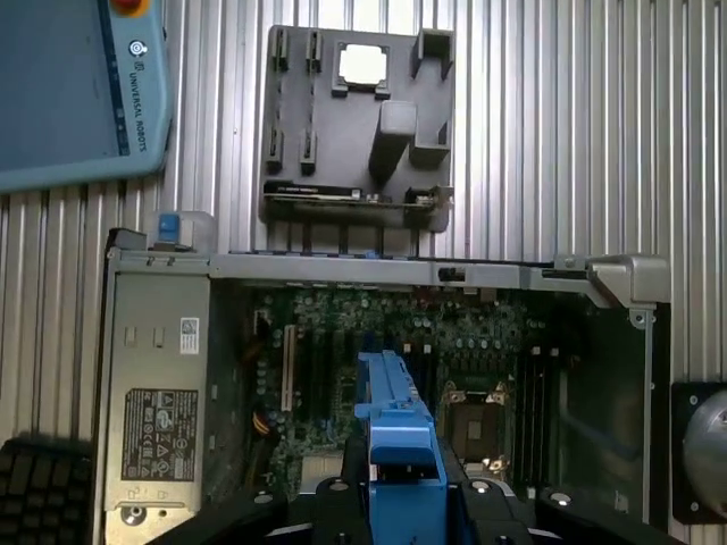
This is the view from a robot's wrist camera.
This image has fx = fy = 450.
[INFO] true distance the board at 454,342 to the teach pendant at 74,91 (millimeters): 469
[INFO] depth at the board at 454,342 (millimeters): 473
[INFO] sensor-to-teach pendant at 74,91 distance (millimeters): 450
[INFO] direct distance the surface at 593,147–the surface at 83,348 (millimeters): 607
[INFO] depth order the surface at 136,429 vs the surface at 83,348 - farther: surface at 83,348
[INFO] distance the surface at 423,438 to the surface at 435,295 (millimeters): 366
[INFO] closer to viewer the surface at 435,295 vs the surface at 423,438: surface at 423,438
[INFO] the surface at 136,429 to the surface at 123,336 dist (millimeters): 66
